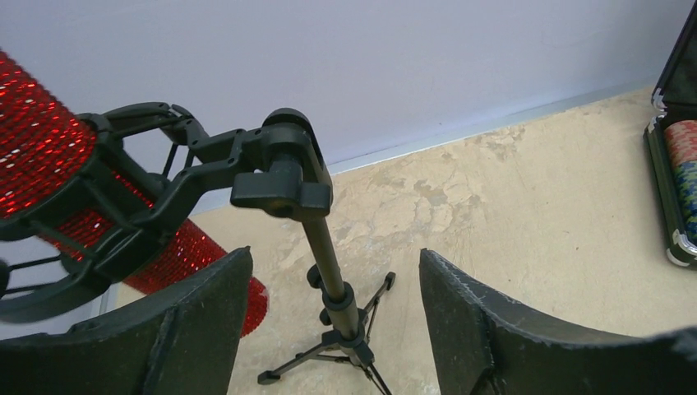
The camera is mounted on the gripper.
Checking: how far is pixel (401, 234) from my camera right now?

About 42.1 cm from the camera.

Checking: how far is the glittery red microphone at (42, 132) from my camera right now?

About 10.3 cm from the camera.

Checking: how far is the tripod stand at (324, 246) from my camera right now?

About 15.8 cm from the camera.

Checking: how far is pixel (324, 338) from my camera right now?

About 27.2 cm from the camera.

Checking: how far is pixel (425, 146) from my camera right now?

About 50.8 cm from the camera.

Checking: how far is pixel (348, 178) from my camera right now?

About 48.6 cm from the camera.

